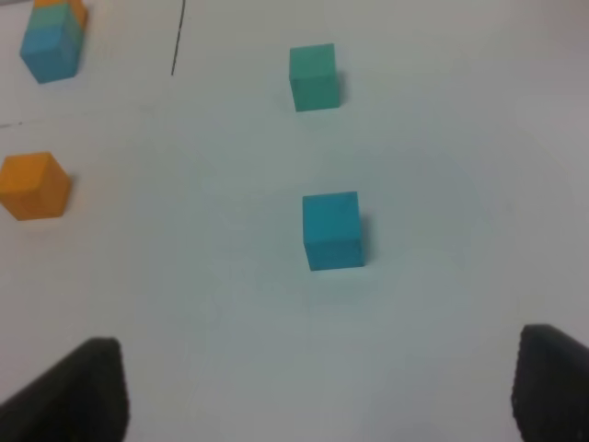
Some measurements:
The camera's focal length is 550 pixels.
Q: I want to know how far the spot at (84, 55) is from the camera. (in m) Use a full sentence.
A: The camera sees the spot at (84, 55) at a depth of 0.609 meters.
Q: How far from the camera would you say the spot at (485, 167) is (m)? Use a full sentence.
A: In this image, the depth of the spot at (485, 167) is roughly 0.445 meters.
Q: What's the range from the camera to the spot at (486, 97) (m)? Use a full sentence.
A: The distance from the camera to the spot at (486, 97) is 0.492 meters.
